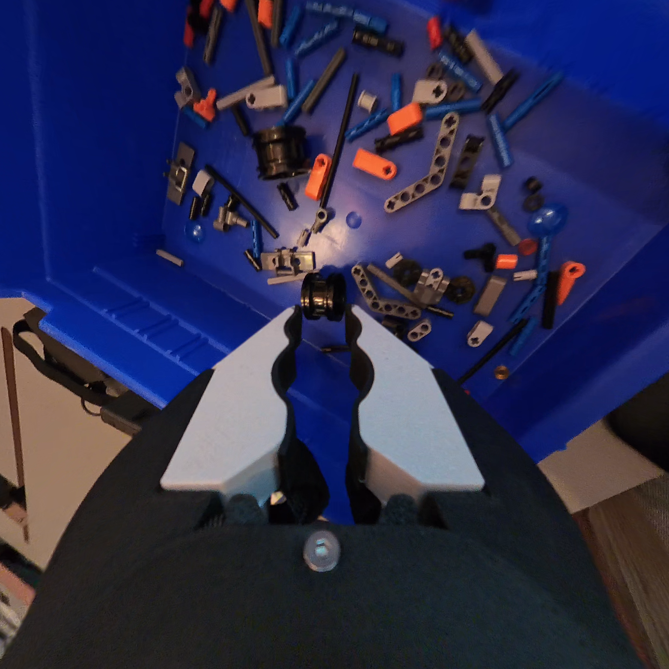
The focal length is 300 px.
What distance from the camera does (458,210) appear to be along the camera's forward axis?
0.17 metres

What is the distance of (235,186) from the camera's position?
19.6 cm

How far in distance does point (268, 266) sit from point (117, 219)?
0.10m

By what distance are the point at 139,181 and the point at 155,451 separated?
0.634 ft

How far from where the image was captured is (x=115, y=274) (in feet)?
0.64

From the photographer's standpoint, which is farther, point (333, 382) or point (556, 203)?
point (333, 382)

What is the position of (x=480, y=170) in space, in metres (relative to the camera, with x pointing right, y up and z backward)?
(0.072, 0.081, -0.156)

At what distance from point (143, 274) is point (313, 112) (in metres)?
0.15

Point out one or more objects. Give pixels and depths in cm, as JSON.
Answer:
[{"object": "blue bin", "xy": [81, 175], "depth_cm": 16.1}]

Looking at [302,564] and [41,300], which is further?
[41,300]

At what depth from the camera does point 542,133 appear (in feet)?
0.47

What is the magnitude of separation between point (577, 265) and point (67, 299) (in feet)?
0.90

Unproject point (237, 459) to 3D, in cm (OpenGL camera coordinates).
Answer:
(-2.2, -2.8, -6.6)

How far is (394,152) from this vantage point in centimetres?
16.4

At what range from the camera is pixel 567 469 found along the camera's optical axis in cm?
20.6

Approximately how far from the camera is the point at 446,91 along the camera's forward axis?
0.14 meters

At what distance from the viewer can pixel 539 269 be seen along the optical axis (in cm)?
16.0
